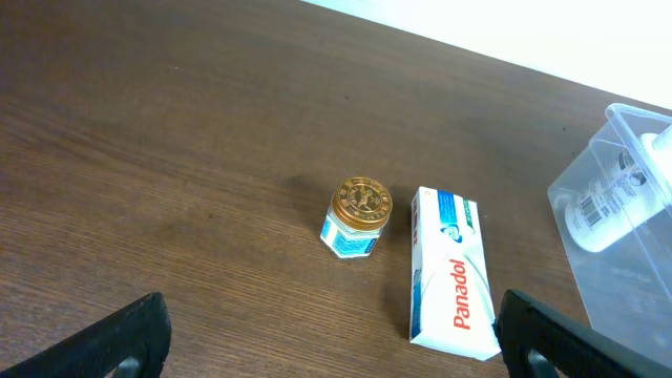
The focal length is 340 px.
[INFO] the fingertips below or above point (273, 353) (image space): Above
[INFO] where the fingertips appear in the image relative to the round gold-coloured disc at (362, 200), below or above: Below
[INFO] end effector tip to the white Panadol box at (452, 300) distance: 14.7 cm
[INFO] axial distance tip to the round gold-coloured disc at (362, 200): 12.8 cm
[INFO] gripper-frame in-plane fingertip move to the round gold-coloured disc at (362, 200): Right: 1.7 cm, then down: 3.3 cm
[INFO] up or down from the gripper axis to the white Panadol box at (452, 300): Down
